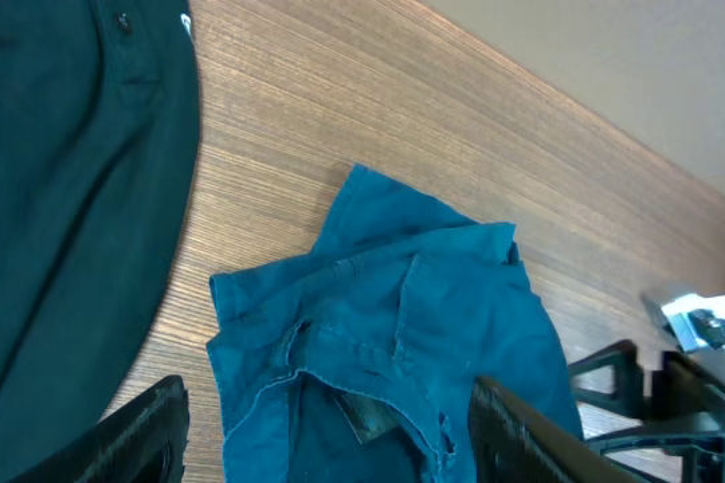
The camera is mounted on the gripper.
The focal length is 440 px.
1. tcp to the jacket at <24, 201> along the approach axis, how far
13.6 centimeters.
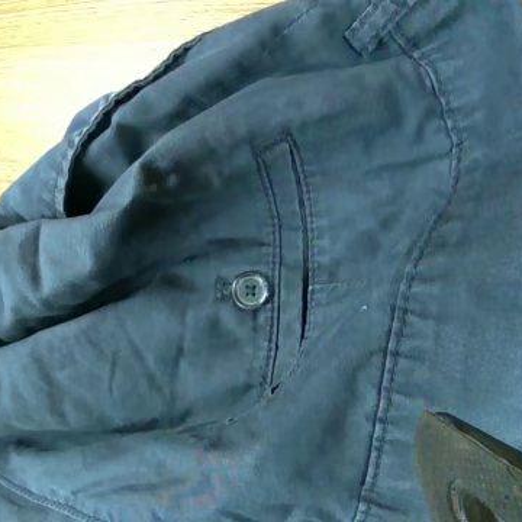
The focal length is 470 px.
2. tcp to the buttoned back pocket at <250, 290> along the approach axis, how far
10.6 centimeters.
